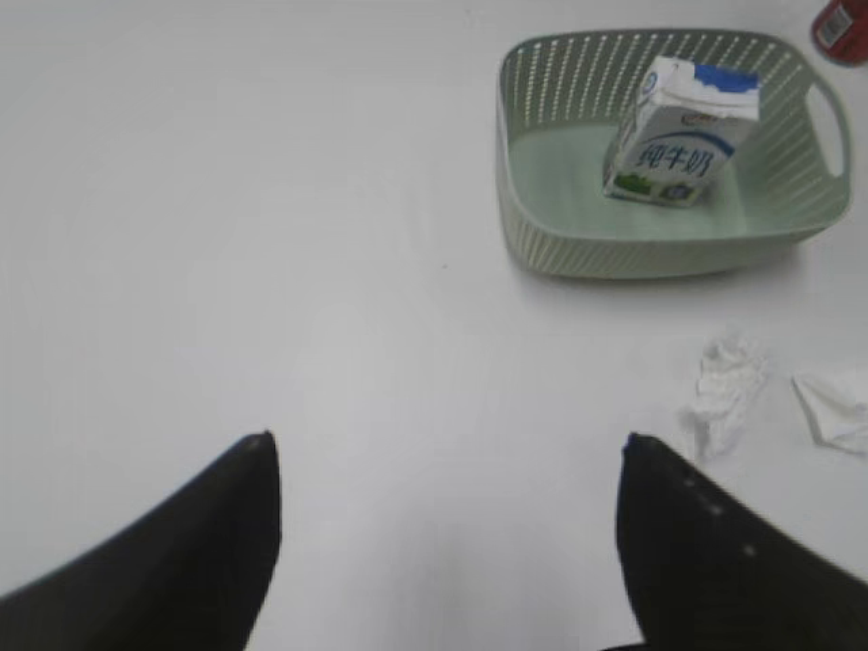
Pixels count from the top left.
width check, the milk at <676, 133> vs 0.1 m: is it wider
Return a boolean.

false

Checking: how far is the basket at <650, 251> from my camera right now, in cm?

about 40.4 cm

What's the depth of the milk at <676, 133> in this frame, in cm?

about 41.8 cm

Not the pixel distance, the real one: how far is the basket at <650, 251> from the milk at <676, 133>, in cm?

about 7.9 cm

